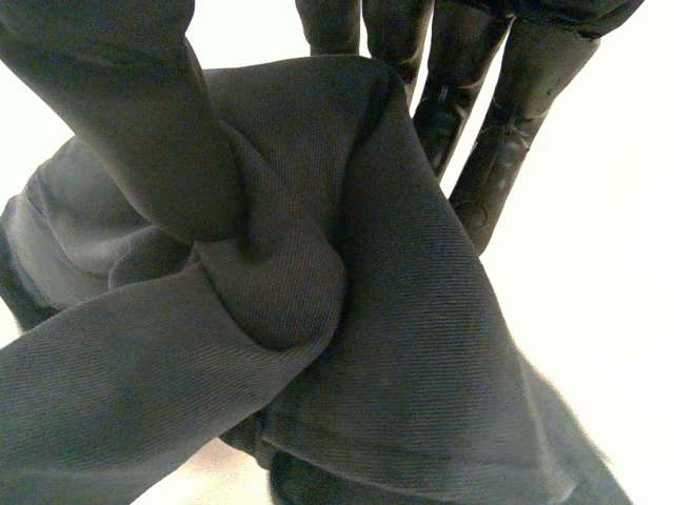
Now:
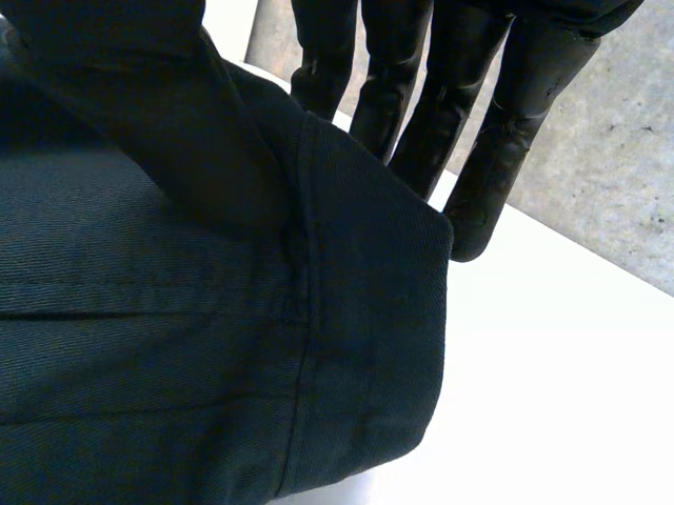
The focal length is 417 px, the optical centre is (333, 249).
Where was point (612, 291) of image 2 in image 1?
out of view
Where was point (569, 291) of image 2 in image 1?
out of view
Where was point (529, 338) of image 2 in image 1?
out of view
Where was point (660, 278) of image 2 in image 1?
out of view
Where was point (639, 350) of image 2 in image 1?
out of view
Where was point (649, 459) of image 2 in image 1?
out of view
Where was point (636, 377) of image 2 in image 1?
out of view
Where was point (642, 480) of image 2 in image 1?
out of view
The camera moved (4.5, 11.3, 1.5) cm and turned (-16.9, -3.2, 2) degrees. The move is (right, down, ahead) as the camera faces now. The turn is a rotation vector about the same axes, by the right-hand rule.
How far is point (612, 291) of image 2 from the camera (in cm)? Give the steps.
Match in image 1: out of view, so can't triangulate
Depth ~ 46.7 cm
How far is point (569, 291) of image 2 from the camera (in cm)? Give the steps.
Match in image 1: out of view, so can't triangulate
Depth ~ 41.6 cm
